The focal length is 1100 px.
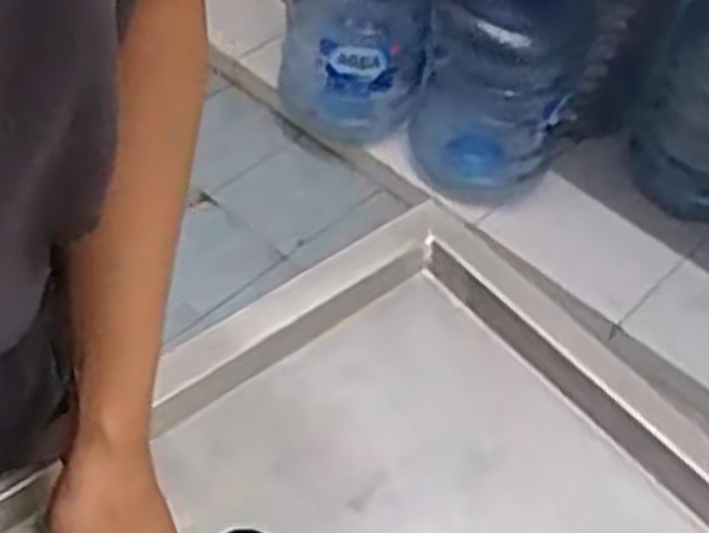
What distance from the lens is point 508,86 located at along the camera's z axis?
191.0 centimetres

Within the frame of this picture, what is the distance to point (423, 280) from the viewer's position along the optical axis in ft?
2.619

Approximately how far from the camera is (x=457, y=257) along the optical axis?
800 mm

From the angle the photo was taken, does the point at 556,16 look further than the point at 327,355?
Yes

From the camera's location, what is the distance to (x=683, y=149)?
194.7cm

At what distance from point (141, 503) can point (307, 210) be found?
1463 millimetres

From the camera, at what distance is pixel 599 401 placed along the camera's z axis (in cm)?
74.8

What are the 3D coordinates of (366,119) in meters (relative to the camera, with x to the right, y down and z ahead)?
(0.022, -0.269, 2.014)

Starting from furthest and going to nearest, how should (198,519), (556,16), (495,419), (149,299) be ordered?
1. (556,16)
2. (495,419)
3. (198,519)
4. (149,299)

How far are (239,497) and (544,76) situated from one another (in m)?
1.357

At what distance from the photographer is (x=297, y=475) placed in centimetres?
69.6

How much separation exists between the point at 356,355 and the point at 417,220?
118 millimetres

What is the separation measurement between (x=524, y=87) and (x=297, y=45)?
1.390 feet

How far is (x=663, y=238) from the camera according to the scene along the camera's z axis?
1969mm

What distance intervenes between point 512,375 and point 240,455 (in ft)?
0.657

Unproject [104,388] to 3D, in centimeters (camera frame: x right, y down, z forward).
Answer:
(-12.1, 5.9, 52.5)

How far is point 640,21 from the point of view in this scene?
1980mm

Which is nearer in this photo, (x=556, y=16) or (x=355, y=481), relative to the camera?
(x=355, y=481)

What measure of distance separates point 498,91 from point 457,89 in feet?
0.227

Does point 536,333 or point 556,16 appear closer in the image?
point 536,333

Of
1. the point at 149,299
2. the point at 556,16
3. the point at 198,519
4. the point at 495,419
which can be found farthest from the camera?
the point at 556,16

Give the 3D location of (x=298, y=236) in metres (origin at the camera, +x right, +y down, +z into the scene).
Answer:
(-0.099, -0.053, 1.945)

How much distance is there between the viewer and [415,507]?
0.697 meters
